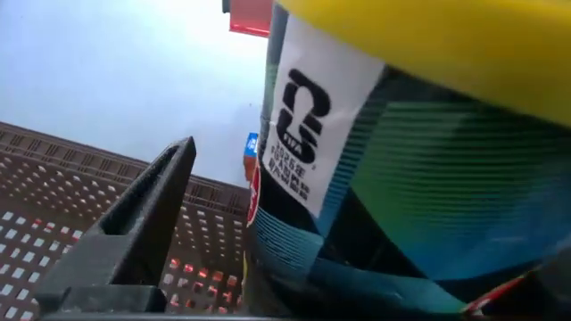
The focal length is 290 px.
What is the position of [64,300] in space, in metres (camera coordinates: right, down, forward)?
(-0.047, 0.029, 0.062)

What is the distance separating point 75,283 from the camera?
0.216ft

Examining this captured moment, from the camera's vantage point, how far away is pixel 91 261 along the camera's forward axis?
71mm

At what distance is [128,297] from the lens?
0.207 ft

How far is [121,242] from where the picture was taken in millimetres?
76

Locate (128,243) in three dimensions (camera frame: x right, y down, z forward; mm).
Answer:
(-41, 21, 76)

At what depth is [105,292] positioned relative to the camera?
6.4 cm

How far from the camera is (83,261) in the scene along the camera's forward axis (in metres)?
0.07

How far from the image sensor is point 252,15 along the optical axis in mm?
219

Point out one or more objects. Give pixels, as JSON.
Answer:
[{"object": "can", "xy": [402, 169]}]

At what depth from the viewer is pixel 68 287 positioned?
0.212 feet
